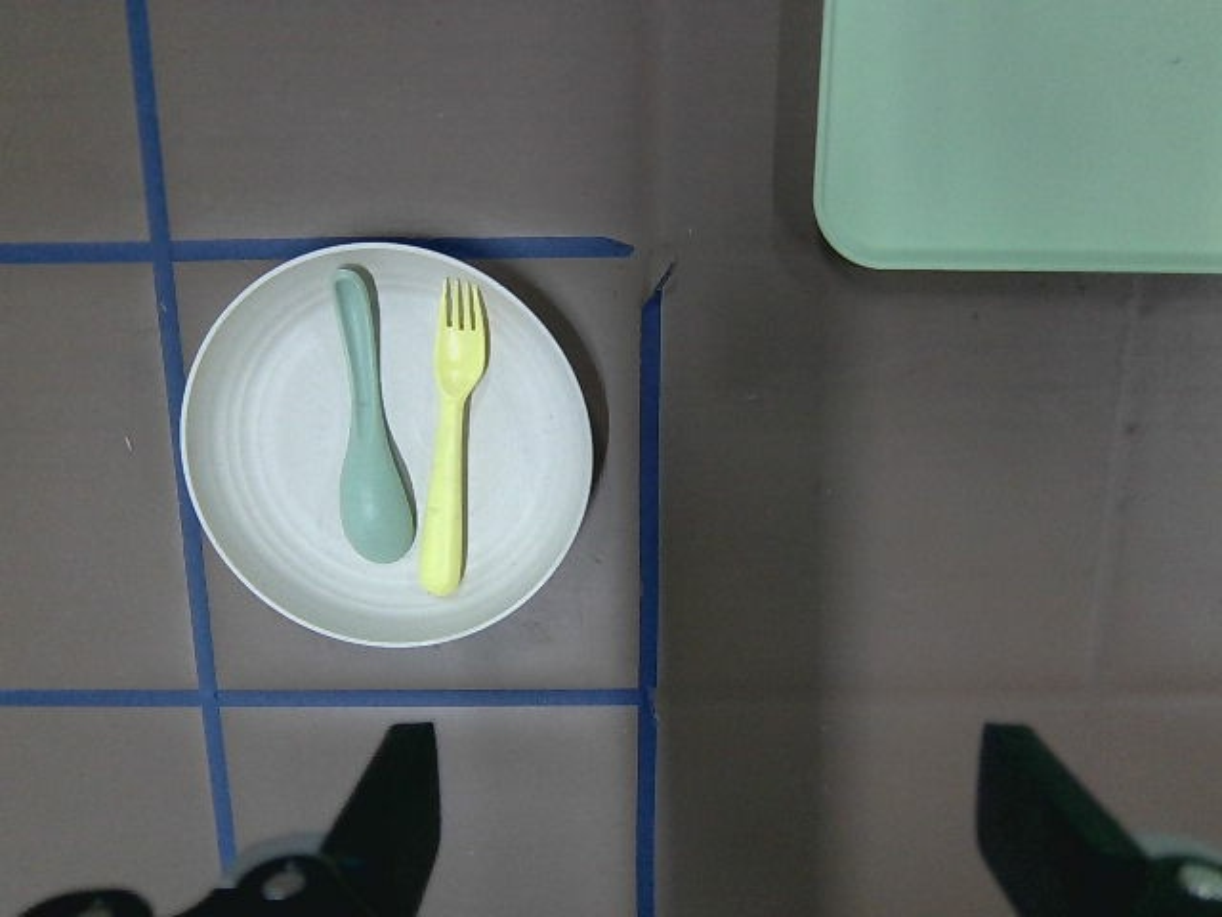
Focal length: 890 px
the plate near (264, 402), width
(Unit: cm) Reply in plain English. The plate near (264, 402) is roughly 20.1 cm across.
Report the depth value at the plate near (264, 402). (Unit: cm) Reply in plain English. The distance from the camera to the plate near (264, 402) is 45.2 cm.
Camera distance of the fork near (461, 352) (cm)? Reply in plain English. Along the camera's viewing axis, the fork near (461, 352) is 43.5 cm out.
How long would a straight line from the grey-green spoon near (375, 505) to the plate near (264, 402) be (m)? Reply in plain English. The grey-green spoon near (375, 505) and the plate near (264, 402) sit about 0.076 m from each other.
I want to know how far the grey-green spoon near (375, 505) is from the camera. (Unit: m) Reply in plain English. In camera coordinates, the grey-green spoon near (375, 505) has a depth of 0.457 m.
